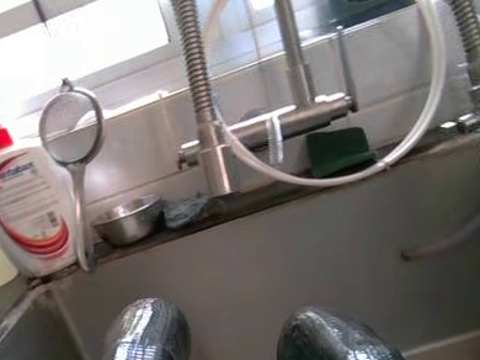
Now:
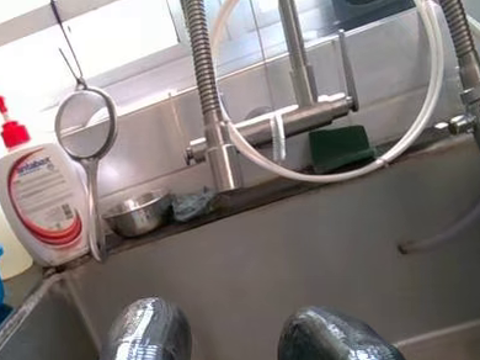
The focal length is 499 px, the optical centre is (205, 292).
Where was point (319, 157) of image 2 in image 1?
[317, 160]
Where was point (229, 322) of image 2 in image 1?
[225, 334]
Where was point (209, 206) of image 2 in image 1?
[203, 212]
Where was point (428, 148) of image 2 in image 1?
[432, 150]
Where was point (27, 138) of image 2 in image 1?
[10, 142]
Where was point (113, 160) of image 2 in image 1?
[101, 165]
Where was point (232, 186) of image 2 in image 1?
[227, 190]
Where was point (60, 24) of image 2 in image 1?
[44, 22]
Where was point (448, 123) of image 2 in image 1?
[456, 122]
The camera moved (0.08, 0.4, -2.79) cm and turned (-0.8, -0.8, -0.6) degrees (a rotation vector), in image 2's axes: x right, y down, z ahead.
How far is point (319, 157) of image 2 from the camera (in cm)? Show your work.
Match in image 1: (317, 160)
Lens distortion: small
With the camera's turn undone = (317, 160) rotated by (0.8, 0.8, 0.6) degrees = (326, 153)
Disparity in x = 326 - 319 = 7 px, too small to triangulate
Depth: about 54.4 cm
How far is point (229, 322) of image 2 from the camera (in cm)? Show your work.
Match in image 1: (225, 334)
Lens distortion: small
With the camera's turn undone = (225, 334) rotated by (0.8, 0.8, 0.6) degrees = (232, 327)
Disparity in y = 327 - 322 = 5 px, too small to triangulate
Depth: about 57.9 cm
